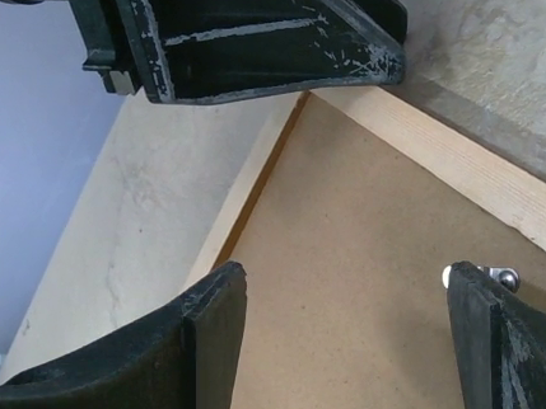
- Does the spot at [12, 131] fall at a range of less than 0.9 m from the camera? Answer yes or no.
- yes
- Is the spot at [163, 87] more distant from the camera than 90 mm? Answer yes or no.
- yes
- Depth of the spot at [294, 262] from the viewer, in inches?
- about 9.1 in
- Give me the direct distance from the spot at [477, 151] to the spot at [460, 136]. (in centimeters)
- about 0.9 cm
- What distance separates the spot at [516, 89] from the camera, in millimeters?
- about 167 mm
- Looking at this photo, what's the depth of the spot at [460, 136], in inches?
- about 6.9 in
